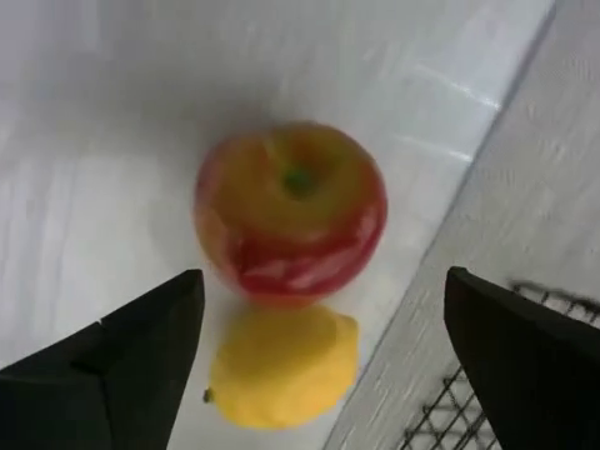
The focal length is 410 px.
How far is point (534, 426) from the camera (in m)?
0.075
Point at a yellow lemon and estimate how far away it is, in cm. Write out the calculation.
Location: (280, 366)
Endpoints: (211, 366), (356, 366)
Size in pixels = 356 − 211 = 145 px
Actual size ≈ 6.3 cm
Depth = focal length × actual size / size in pixels = 410 × 6.3 / 145 = 17.8 cm
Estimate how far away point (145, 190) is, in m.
0.151
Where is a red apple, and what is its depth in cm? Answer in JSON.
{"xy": [290, 211], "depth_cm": 12.0}
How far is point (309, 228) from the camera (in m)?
0.118
